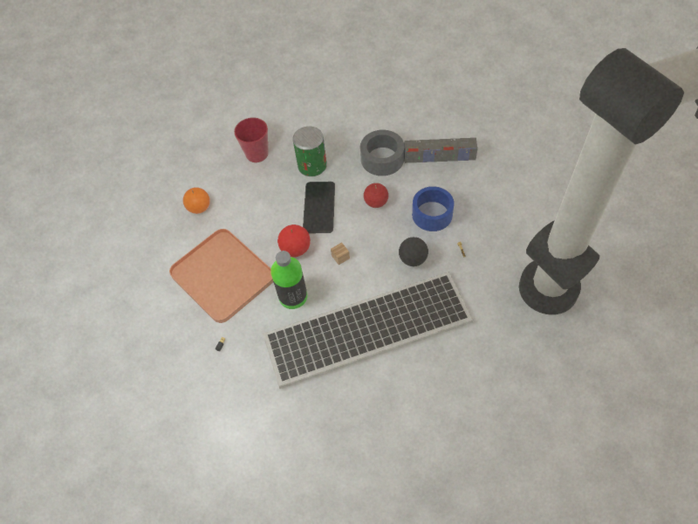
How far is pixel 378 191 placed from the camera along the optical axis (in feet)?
5.17

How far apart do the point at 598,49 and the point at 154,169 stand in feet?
4.10

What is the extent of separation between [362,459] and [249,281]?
477 mm

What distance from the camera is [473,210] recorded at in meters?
1.60

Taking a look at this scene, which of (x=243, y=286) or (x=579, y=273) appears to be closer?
(x=579, y=273)

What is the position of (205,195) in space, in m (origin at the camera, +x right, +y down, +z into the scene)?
(-0.344, -0.160, 1.606)

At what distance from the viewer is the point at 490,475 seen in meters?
1.27

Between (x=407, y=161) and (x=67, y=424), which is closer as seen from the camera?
(x=67, y=424)

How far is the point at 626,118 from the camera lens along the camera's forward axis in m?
0.96

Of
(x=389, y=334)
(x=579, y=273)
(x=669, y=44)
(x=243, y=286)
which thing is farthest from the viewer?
(x=669, y=44)

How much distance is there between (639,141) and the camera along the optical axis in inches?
39.09

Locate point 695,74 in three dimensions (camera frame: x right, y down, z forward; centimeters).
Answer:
(51.1, -27.6, 98.8)

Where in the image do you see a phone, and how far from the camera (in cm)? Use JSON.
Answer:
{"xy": [319, 207], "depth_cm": 161.7}

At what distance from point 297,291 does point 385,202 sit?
32.5 cm

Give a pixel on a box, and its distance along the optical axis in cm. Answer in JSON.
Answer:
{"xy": [441, 150], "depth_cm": 164.4}

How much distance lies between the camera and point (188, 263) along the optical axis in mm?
1560

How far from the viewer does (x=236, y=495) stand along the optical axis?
4.201 feet

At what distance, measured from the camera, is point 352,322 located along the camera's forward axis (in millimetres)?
1444

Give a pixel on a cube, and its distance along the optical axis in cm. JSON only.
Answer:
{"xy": [339, 253], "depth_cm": 151.7}

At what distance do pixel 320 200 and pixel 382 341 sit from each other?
0.41 metres
